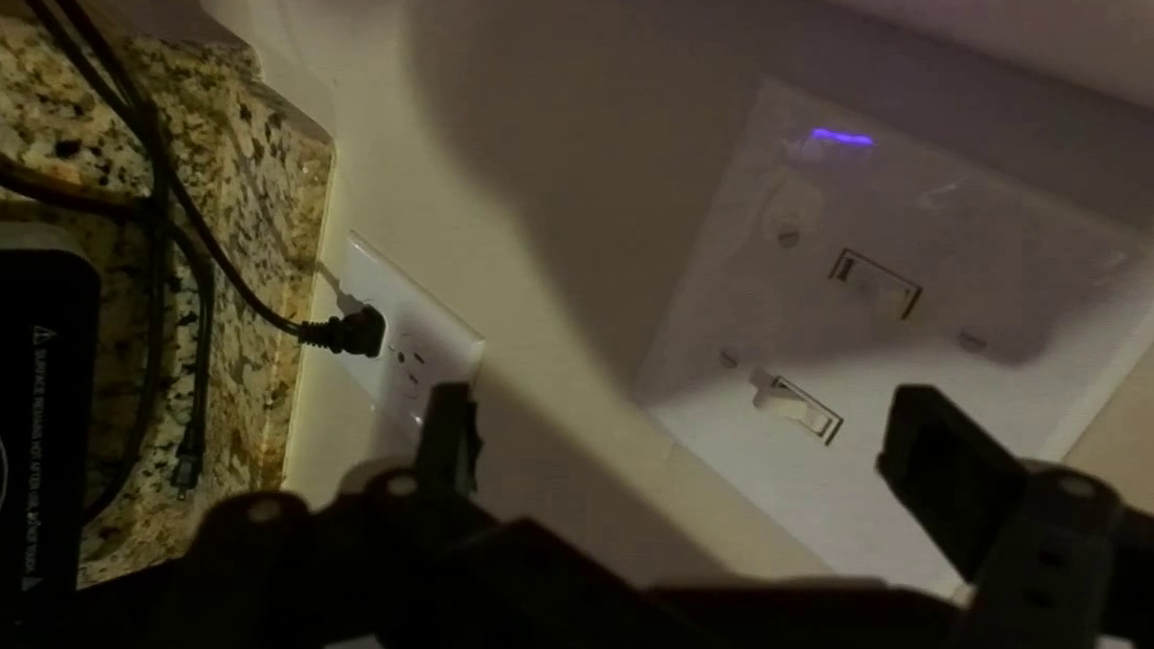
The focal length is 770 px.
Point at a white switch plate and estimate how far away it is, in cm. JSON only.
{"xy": [1013, 303], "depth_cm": 20.0}
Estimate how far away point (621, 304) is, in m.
0.296
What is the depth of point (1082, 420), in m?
0.193
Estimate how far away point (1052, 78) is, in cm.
18.7
